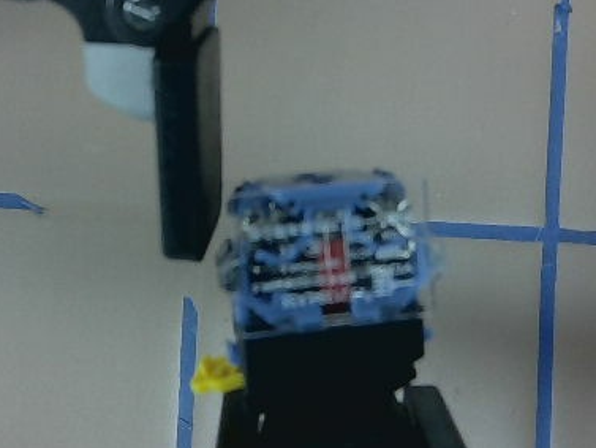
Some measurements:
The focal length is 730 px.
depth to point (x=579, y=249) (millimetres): 505
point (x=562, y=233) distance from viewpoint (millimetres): 503
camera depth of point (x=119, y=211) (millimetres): 485
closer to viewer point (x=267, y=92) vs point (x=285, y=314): point (x=285, y=314)
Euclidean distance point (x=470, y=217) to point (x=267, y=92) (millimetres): 160
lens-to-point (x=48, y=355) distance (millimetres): 488
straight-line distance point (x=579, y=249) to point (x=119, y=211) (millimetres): 310
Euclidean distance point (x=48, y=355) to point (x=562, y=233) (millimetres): 353
